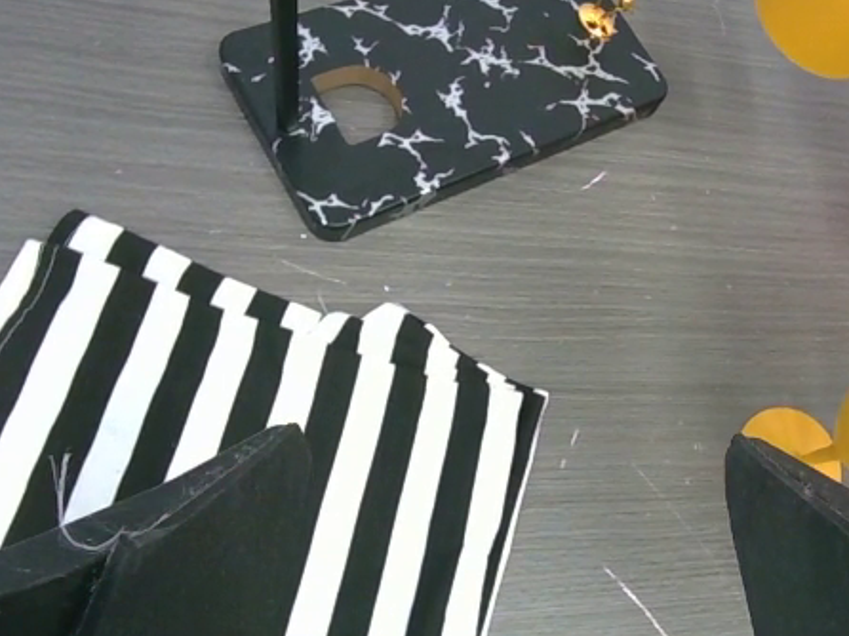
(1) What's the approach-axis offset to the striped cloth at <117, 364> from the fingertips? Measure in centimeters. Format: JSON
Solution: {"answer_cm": 15.0}
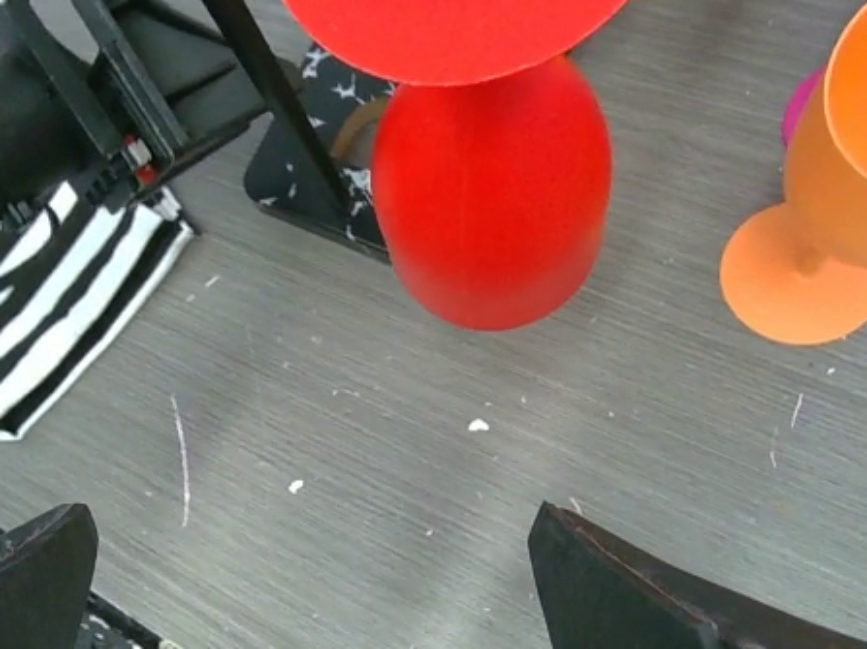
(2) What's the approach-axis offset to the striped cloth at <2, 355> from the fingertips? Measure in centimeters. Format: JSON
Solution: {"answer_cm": 26.6}
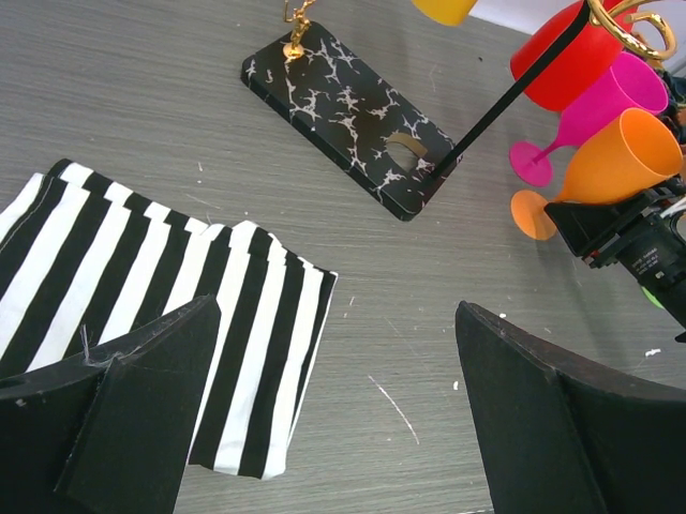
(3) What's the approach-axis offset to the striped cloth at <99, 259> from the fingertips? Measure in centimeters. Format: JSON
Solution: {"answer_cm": 14.0}
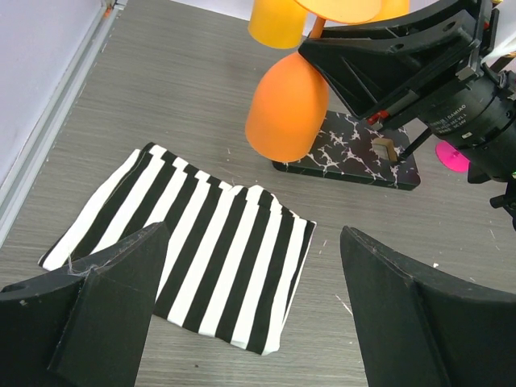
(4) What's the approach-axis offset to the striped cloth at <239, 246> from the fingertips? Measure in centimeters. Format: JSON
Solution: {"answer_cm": 13.2}
